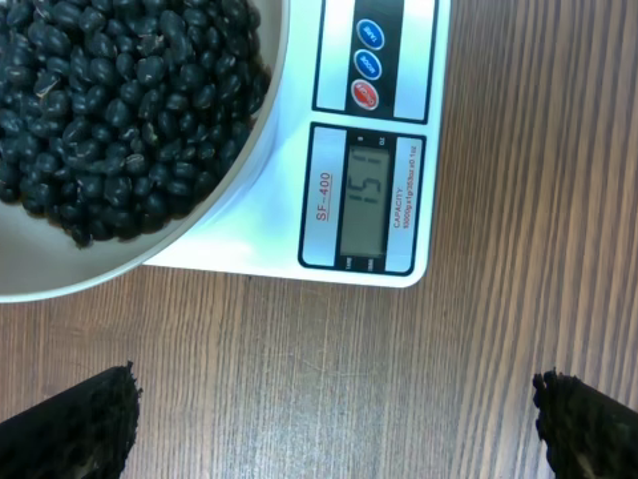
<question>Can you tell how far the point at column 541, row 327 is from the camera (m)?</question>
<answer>~0.212 m.</answer>
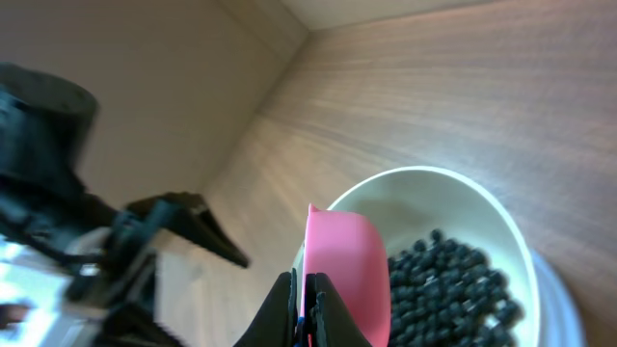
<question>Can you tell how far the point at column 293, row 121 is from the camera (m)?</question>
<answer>~0.657 m.</answer>
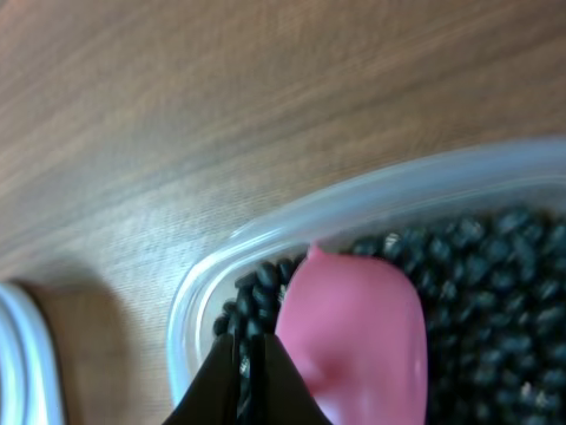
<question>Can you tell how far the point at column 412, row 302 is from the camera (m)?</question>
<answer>~0.145 m.</answer>
